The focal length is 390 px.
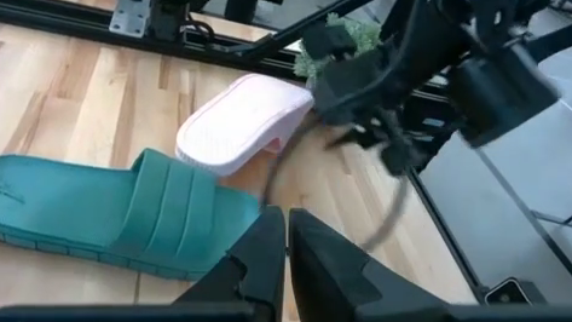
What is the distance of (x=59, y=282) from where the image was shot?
30.0 centimetres

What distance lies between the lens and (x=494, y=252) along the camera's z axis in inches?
71.30

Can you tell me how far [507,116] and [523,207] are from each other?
2138mm

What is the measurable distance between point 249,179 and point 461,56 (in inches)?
9.96

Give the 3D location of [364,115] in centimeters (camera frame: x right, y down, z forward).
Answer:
(7.4, -4.3, 38.1)

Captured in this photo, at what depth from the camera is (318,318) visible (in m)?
0.075

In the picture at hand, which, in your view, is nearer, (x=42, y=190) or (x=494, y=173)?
(x=42, y=190)

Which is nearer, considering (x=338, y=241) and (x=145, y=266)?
(x=338, y=241)

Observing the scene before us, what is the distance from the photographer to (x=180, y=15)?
573mm

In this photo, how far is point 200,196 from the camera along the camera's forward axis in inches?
13.22

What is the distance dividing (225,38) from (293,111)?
0.892 ft

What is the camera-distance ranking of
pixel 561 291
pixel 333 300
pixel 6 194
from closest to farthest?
pixel 333 300
pixel 6 194
pixel 561 291

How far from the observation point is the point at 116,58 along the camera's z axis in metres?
0.555

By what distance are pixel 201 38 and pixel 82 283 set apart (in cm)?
45.4

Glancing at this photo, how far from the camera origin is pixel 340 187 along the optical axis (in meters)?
0.513

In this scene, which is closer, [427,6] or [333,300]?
[333,300]

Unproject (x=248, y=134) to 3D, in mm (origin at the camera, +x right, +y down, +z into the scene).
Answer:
(-41, -28, 419)

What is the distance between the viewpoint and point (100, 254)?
0.310m

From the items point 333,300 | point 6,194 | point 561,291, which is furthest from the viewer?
point 561,291

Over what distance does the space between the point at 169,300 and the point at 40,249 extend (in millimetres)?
116

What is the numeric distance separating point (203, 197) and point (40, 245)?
0.137 meters

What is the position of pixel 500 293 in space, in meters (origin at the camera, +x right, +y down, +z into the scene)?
(0.217, 0.135, 0.420)

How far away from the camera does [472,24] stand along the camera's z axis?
1.094 feet
